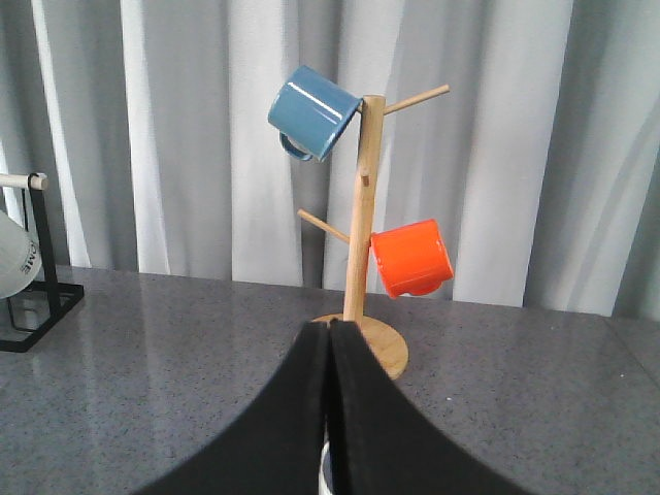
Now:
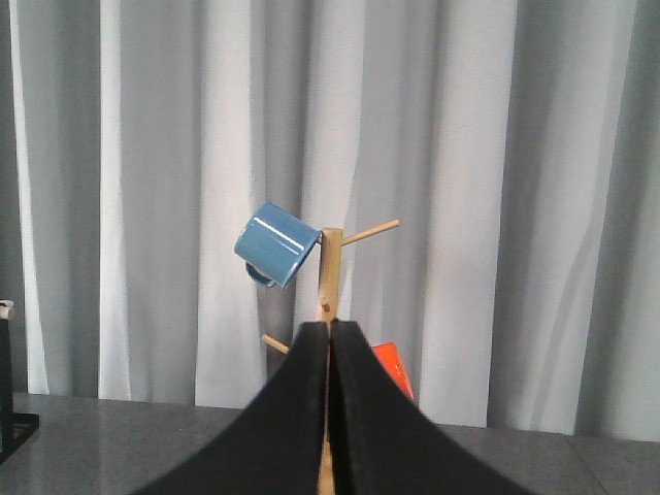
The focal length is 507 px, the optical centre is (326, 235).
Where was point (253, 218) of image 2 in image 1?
[287, 83]
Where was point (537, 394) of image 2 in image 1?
[578, 276]
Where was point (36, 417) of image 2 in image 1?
[80, 287]
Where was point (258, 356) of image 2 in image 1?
[293, 234]
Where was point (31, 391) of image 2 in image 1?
[73, 263]
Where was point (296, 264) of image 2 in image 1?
[334, 135]
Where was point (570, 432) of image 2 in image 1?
[609, 313]
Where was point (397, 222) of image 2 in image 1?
[447, 87]
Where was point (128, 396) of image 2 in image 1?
[167, 270]
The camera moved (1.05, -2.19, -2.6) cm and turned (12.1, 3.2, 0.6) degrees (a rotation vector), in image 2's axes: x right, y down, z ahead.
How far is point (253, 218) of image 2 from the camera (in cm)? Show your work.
Same point in image 1: (287, 83)
Lens distortion: small
With the camera's turn undone = (287, 83) rotated by (-12.1, -3.2, -0.6) degrees = (259, 194)
Parallax in y = 194 − 218 = -24 px
Pixels from centre = 194 − 235 = -41 px
Depth = (focal length × move down − pixels from centre × move ahead) / parallax = (507 × (-2.19) − (-41) × (-2.6)) / (-24) = (-1110.33 − 106.6) / (-24) = -1216.93 / (-24) = 50.7 cm
